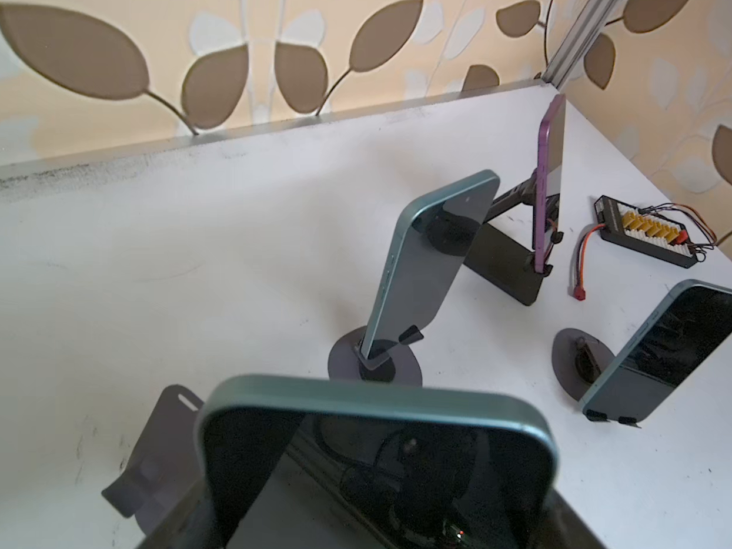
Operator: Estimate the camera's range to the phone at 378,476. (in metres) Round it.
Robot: about 0.08 m
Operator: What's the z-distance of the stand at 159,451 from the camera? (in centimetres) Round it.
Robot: about 22 cm
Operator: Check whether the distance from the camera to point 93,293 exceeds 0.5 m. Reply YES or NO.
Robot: NO
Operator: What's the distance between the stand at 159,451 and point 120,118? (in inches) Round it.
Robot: about 13 in
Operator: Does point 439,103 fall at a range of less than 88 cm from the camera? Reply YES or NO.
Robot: YES
